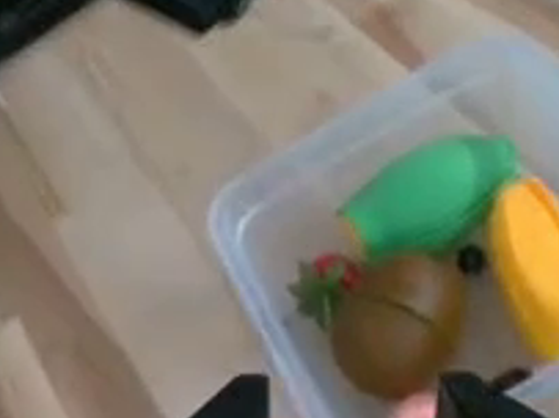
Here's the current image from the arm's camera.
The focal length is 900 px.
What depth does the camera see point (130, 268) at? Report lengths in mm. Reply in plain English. The camera is separated from point (130, 268) by 504 mm.
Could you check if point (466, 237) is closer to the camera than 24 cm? no
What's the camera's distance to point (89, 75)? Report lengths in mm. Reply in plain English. The distance from the camera to point (89, 75) is 620 mm.
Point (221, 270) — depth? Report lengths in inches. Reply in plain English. From the viewpoint of this photo, point (221, 270) is 18.9 in away.
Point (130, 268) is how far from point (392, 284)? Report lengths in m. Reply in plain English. In the real scene, point (392, 284) and point (130, 268) are separated by 0.181 m, point to point.
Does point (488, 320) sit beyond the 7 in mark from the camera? yes
